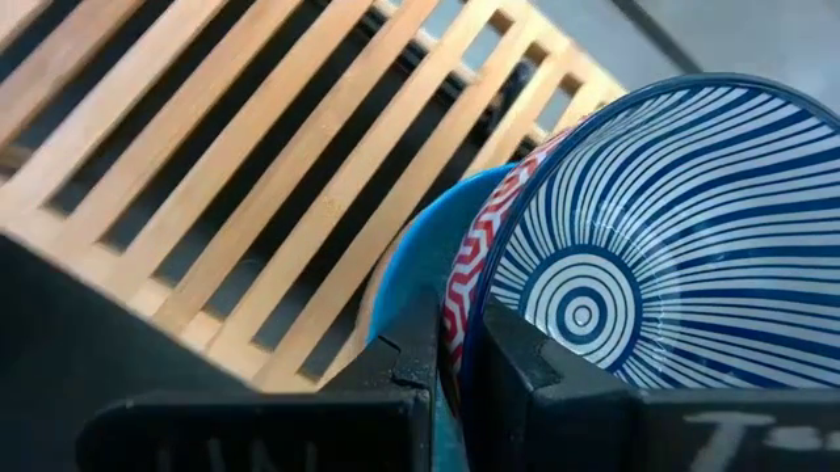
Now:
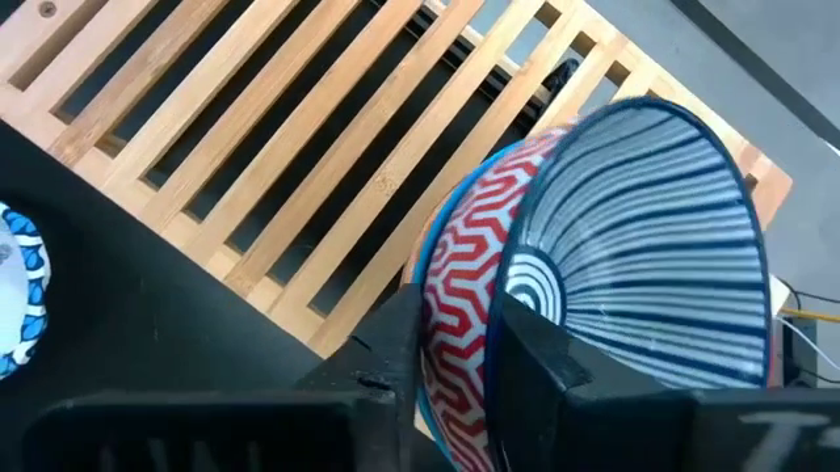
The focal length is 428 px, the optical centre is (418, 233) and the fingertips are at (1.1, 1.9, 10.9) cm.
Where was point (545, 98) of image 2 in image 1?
[499, 107]
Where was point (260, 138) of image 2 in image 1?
[191, 154]
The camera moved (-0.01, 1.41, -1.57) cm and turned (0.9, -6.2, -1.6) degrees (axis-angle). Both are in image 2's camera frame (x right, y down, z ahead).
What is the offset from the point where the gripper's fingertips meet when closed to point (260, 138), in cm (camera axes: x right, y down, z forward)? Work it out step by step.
Same point in image 1: (191, 154)
Lens distortion: small
Without the rotation = (191, 154) rotated by (-0.9, 6.2, 1.6) degrees = (250, 159)
Disparity in y = 159 - 138 = 21 px
Pixels from centre = 159 - 233 = -74 px
Depth = (focal length * move down - pixels from centre * move ahead) / disparity = (428 * 1.41 - (-74) * (-1.57)) / 21 = (603.48 - 116.18) / 21 = 487.3 / 21 = 23.2 cm
Right of the camera = (x - centre x) * depth / focal length = (260 - 418) * 23.2 / 428 = -8.6 cm
Down from the camera = (y - centre y) * depth / focal length = (138 - 233) * 23.2 / 428 = -5.1 cm
Offset = (right, down, depth) - fingertips = (-8.6, -5.1, 23.2) - (1.1, 1.9, 10.9) = (-9.7, -7.0, 12.3) cm
Would closing now pinch that exact spot? no
